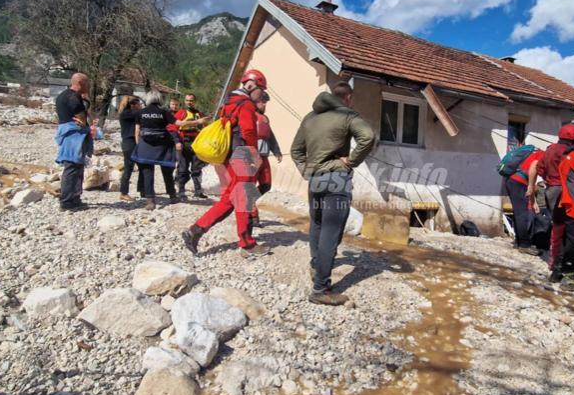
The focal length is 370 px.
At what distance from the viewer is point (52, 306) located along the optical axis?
8.69 feet

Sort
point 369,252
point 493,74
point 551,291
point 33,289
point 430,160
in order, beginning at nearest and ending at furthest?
1. point 33,289
2. point 551,291
3. point 369,252
4. point 430,160
5. point 493,74

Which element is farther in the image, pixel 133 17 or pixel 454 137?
pixel 133 17

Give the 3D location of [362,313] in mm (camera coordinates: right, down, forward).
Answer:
(634, 945, 3040)

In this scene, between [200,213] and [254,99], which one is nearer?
[254,99]

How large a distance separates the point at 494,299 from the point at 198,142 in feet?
10.8

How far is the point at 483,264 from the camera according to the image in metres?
4.66

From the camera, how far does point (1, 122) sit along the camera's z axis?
1543 cm

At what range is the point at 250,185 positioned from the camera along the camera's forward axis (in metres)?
3.82

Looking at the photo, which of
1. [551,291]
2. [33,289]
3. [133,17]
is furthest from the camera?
[133,17]

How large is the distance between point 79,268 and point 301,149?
2.15 m

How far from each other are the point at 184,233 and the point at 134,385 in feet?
6.07

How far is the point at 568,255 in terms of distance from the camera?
3752 millimetres

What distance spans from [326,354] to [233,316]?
694 millimetres

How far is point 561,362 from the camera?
245 cm

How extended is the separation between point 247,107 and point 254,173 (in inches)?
26.5

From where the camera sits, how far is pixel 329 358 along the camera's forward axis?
2468 mm

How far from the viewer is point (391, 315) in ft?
10.0

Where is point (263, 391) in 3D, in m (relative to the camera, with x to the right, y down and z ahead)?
(-0.12, 1.09, 2.18)

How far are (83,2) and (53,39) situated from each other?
232cm

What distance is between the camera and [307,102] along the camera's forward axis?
8066 millimetres

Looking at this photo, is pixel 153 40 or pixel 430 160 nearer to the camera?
pixel 430 160

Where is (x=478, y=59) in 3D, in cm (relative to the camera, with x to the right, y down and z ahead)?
(639, -459, 1153)
